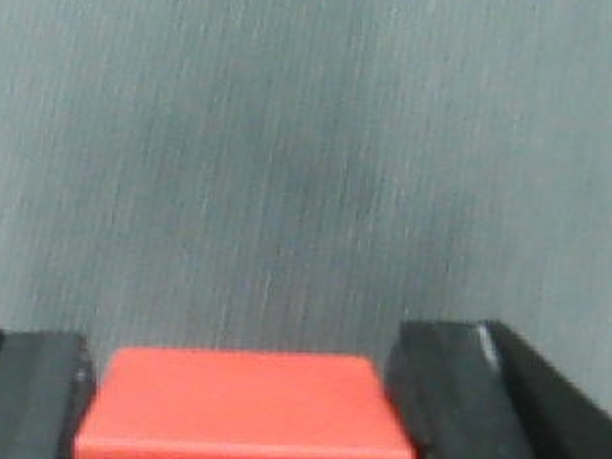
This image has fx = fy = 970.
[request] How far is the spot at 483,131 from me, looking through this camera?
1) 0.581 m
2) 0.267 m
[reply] 2
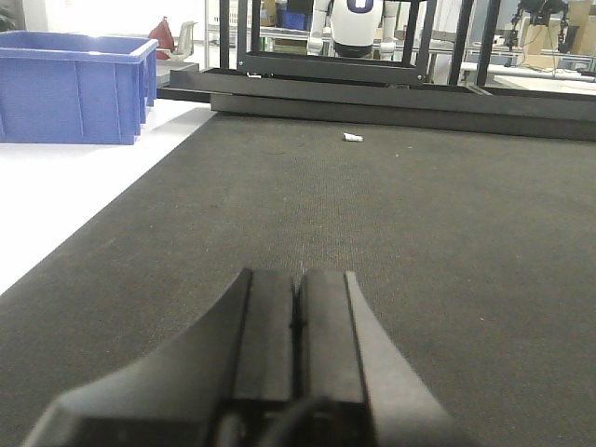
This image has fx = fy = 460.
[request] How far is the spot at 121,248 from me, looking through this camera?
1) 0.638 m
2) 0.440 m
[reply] 2
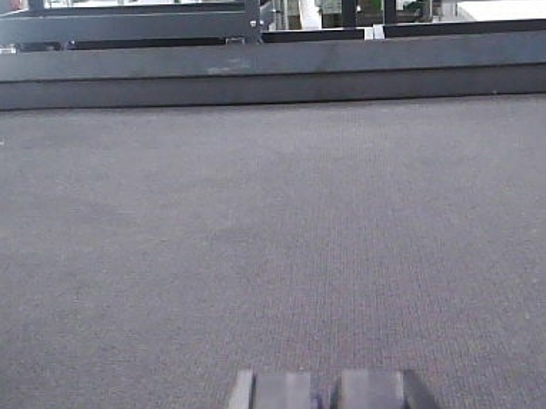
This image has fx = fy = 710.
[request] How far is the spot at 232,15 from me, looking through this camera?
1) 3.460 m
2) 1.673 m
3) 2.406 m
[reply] 2
